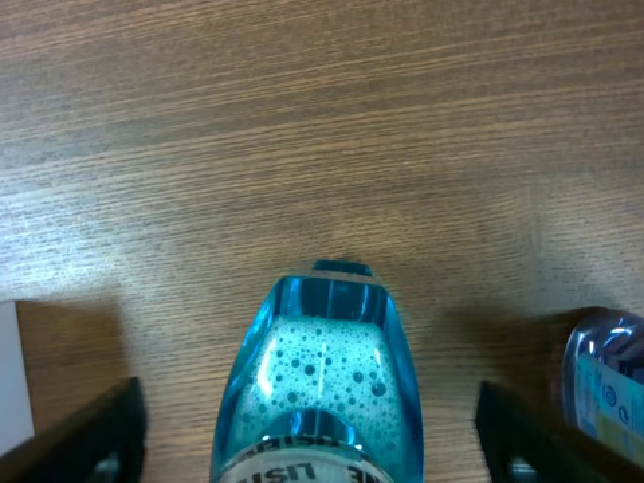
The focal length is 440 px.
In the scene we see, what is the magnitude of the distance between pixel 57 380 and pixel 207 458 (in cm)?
8.4

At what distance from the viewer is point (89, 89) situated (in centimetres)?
21.3

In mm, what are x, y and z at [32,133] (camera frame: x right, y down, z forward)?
(-144, -54, 215)

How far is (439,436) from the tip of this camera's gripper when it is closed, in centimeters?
13.3

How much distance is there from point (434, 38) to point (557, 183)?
89mm

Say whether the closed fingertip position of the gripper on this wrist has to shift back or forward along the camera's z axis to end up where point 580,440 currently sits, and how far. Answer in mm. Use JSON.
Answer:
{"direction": "back", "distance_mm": 29}

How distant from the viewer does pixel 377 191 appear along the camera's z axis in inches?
8.08

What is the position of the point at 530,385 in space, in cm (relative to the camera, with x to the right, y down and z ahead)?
(9.7, 6.7, 20.0)

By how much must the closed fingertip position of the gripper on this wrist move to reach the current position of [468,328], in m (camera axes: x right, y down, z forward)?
(0.069, 0.006, 0.107)

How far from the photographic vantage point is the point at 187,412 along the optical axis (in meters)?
0.21

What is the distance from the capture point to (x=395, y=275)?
204 millimetres

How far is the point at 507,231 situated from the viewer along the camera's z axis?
0.20 m

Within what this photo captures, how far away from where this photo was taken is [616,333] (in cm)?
17.3

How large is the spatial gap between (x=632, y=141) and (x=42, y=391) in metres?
0.31

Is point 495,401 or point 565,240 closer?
point 495,401

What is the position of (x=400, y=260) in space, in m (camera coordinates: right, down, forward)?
(0.037, 0.009, 0.204)

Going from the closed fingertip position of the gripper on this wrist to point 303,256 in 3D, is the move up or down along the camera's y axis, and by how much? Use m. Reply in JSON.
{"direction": "up", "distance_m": 0.027}

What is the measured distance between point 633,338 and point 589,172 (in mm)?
78

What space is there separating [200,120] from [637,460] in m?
0.22

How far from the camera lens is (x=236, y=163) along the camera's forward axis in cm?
20.9

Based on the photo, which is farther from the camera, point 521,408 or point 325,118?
point 325,118

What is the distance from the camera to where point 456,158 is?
20.3cm

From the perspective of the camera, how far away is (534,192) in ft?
0.66

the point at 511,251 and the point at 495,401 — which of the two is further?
the point at 511,251
